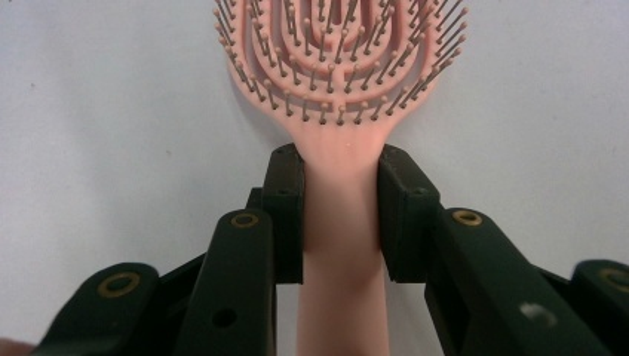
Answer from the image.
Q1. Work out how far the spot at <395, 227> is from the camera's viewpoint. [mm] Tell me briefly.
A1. Roughly 77 millimeters.

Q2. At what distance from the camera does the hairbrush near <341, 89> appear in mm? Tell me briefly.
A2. Its depth is about 91 millimeters.

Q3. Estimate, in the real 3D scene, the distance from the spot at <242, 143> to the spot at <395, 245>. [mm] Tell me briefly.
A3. approx 62 millimeters

